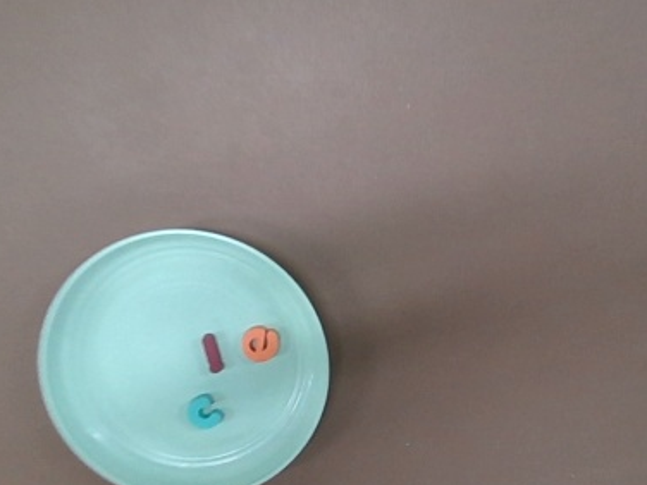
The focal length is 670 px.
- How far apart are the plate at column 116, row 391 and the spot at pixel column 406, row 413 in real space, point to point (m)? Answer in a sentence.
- The direct distance between the plate at column 116, row 391 and the spot at pixel column 406, row 413 works out to 0.212 m.
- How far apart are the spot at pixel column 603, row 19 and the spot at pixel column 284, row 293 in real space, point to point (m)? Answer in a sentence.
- The direct distance between the spot at pixel column 603, row 19 and the spot at pixel column 284, row 293 works out to 0.284 m.
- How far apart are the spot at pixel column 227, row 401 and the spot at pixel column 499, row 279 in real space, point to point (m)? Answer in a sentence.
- The direct distance between the spot at pixel column 227, row 401 and the spot at pixel column 499, row 279 works out to 0.215 m.
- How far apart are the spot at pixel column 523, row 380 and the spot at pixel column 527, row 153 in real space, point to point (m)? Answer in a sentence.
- The direct distance between the spot at pixel column 523, row 380 and the spot at pixel column 527, row 153 works out to 0.167 m.
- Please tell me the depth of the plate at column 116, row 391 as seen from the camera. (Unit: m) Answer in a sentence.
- The estimated depth of the plate at column 116, row 391 from the camera is 0.467 m.
